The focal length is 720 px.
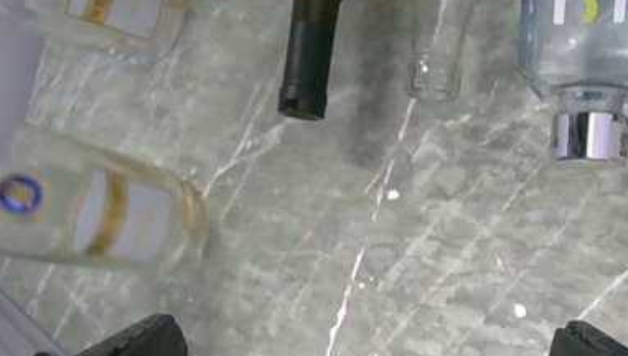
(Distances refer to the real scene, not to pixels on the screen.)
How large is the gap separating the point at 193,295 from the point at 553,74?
35.3cm

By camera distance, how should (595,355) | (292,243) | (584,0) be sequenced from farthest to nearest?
(292,243), (584,0), (595,355)

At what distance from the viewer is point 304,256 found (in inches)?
19.17

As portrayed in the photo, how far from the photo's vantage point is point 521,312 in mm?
368

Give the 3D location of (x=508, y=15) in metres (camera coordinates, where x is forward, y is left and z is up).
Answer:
(0.405, -0.111, 0.092)

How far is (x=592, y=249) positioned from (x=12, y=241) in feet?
1.173

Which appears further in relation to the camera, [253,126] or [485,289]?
[253,126]

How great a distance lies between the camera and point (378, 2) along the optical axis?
476mm

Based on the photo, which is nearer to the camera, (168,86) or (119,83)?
(168,86)

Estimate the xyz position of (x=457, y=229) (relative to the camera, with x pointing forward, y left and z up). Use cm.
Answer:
(40.5, -8.3, -3.0)

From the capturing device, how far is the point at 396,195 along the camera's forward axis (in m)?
0.440

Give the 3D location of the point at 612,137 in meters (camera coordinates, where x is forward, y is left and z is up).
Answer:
(0.302, -0.130, 0.018)

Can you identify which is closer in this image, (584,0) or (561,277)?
(584,0)

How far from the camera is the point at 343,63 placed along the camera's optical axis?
490 mm

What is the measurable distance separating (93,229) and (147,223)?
0.047m

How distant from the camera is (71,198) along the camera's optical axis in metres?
0.491

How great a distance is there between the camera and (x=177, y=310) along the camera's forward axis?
0.576 meters

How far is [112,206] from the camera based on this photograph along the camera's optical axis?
512mm

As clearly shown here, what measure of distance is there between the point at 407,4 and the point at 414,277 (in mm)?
173

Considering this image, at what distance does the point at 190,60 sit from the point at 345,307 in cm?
26.8

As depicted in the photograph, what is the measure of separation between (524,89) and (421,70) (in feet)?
0.246

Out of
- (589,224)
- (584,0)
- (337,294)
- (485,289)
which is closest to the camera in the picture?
(584,0)

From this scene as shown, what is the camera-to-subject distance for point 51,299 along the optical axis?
71.7cm
